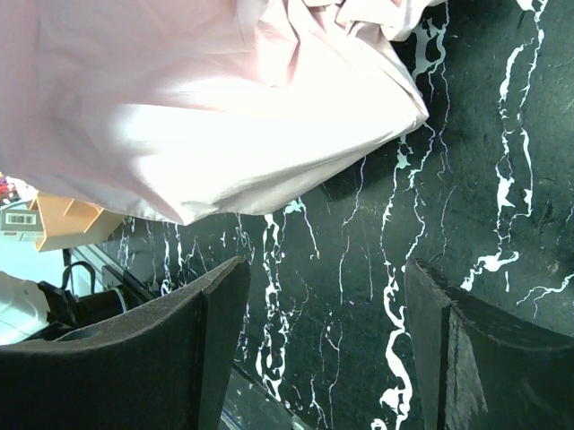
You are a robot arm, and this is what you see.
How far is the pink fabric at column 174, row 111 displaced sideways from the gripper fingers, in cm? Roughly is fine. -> left: 8 centimetres
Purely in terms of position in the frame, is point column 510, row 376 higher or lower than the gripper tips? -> lower
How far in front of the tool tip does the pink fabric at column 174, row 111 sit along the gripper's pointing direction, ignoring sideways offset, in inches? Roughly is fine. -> ~3 inches
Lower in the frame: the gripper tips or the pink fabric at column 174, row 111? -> the gripper tips
